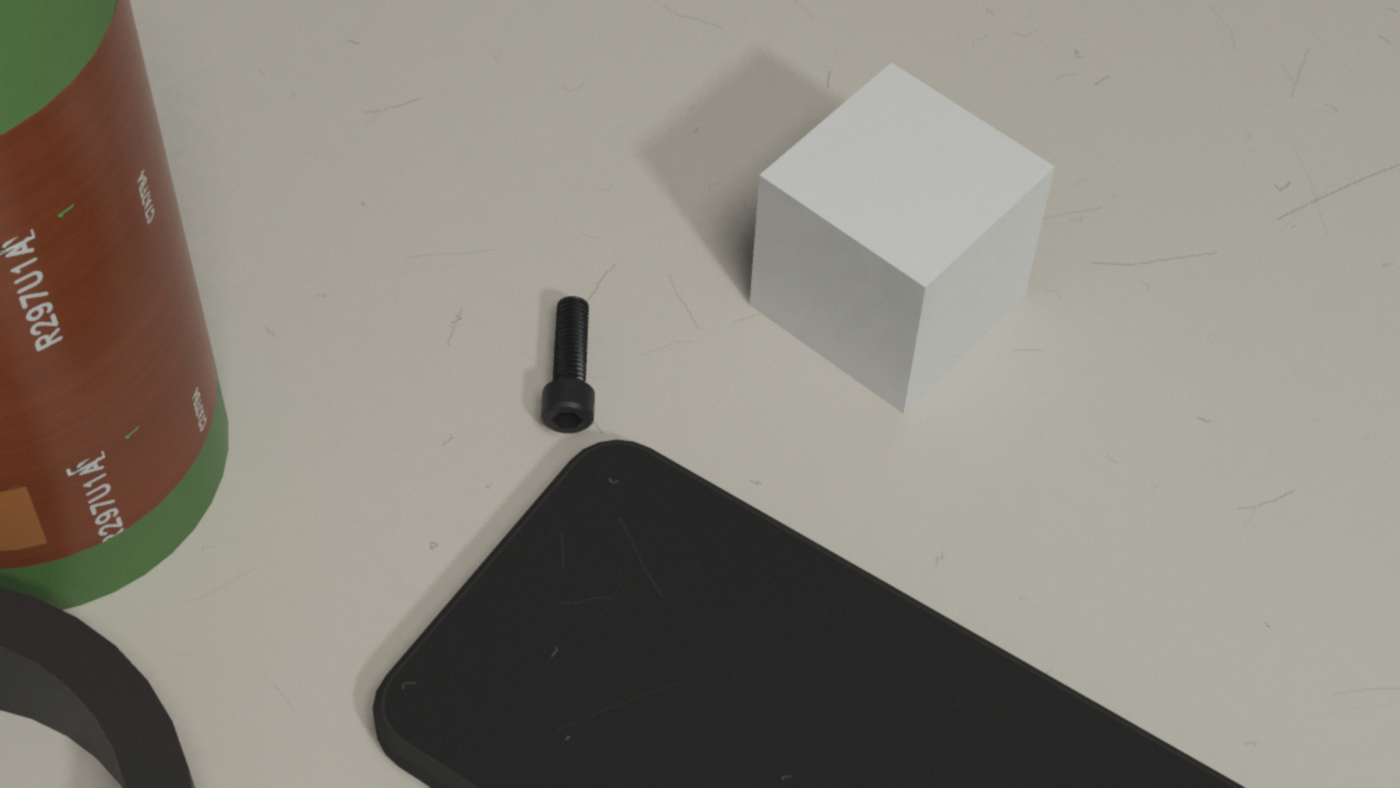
**Question:** Depth-wise, which is further back, the cube @ (897,235) or the point at (581,101)?
**Answer:** The point at (581,101) sits farther back.

**Question:** Determine the distance from the bolt @ (569,371) to the cube @ (897,235). Answer in cm.
**Answer:** It's about 6.3 centimeters.

**Question:** How far off is the bolt @ (569,371) from whoever took this picture, in cm?
**Answer:** The bolt @ (569,371) sits about 40.6 centimeters away.

**Question:** Depth to the point at (1085,723), please. Answer in cm.
**Answer:** Depth: 36.7 centimeters.

**Question:** Tell me the distance from the viewpoint to the point at (784,739). Answer in cm.
**Answer:** Close to 36.4 centimeters.

**Question:** Need to know how much deeper the point at (813,74) is than the point at (672,705). Answer in cm.
**Answer:** I'd say 9.2 centimeters.

